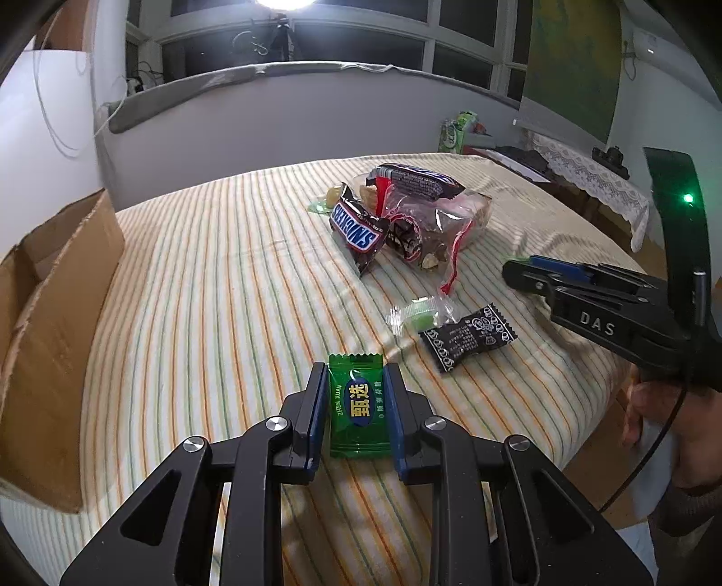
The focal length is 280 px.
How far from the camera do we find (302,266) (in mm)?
182

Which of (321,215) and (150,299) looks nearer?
(150,299)

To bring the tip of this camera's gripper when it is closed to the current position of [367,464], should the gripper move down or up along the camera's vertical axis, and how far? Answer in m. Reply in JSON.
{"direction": "down", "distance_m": 0.030}

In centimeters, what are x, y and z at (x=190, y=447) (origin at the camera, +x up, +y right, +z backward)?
(-4.2, -4.7, -6.0)

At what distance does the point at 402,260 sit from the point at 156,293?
0.18m

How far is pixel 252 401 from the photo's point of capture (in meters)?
0.11

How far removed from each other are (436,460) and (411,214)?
13.8 centimetres

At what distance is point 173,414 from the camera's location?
0.10 m

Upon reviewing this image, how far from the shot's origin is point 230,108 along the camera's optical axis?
0.52 m

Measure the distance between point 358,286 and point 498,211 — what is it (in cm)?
21.4

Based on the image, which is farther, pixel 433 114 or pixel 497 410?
pixel 433 114

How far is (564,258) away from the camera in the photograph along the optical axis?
0.22 metres

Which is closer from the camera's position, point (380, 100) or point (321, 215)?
point (321, 215)

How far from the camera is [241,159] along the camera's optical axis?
24.99 inches

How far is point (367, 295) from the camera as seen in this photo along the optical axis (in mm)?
164

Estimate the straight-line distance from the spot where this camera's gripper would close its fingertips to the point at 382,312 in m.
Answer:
0.04

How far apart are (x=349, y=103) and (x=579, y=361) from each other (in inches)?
31.63

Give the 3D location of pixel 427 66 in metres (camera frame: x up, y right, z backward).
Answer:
(1.442, 0.439, -1.216)

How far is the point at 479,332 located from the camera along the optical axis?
0.445 feet

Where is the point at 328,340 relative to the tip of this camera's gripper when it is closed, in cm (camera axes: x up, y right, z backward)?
(1.4, -1.3, -0.9)

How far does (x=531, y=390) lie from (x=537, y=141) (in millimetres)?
1307

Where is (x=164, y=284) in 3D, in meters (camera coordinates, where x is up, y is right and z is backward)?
(0.011, -0.135, -0.163)

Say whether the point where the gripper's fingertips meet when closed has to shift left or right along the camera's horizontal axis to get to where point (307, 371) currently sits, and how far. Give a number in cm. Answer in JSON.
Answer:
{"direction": "left", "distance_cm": 2.2}

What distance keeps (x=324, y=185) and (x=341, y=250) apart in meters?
0.13

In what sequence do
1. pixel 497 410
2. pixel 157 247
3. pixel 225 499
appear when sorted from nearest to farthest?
pixel 225 499 < pixel 497 410 < pixel 157 247

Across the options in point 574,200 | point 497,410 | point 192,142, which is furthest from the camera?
point 574,200

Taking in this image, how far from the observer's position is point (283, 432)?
0.236 ft
